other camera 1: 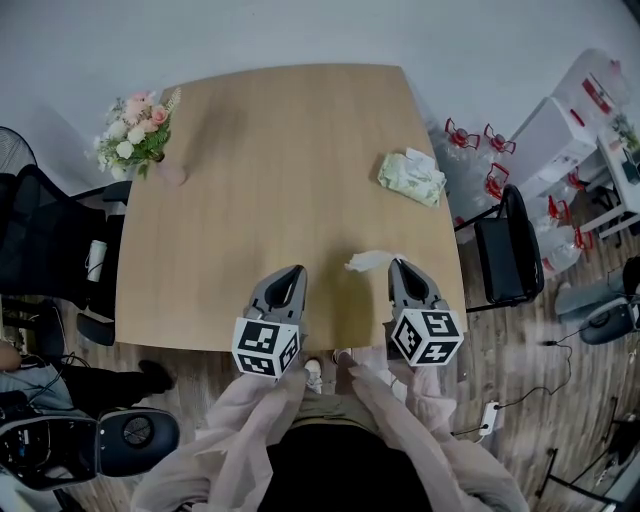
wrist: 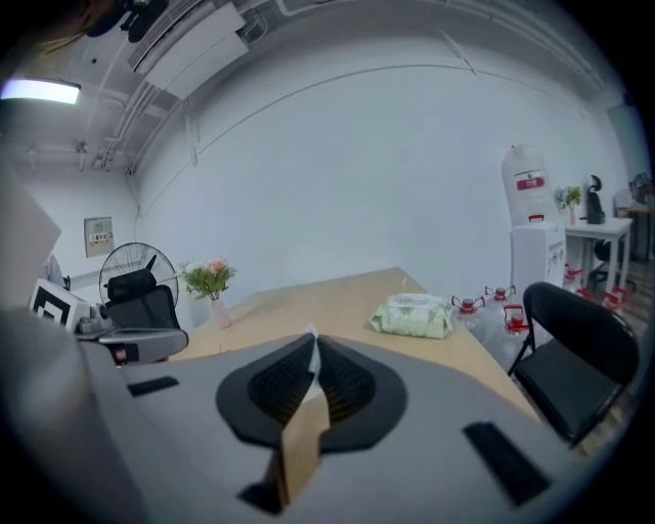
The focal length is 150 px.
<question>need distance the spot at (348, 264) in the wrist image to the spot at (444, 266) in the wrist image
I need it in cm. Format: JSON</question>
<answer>{"answer_cm": 60.1}</answer>
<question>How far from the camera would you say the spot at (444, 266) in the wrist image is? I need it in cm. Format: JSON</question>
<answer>{"answer_cm": 79.5}</answer>
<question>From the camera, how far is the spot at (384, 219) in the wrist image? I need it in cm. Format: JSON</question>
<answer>{"answer_cm": 84.3}</answer>
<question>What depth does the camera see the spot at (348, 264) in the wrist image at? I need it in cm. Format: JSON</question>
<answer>{"answer_cm": 93.3}</answer>
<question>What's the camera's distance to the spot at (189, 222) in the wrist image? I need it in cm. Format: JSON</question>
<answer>{"answer_cm": 121.5}</answer>
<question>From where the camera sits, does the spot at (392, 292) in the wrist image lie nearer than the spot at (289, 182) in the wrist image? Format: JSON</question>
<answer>{"answer": true}</answer>
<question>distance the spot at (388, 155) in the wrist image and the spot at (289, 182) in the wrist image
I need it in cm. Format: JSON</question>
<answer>{"answer_cm": 64.0}</answer>
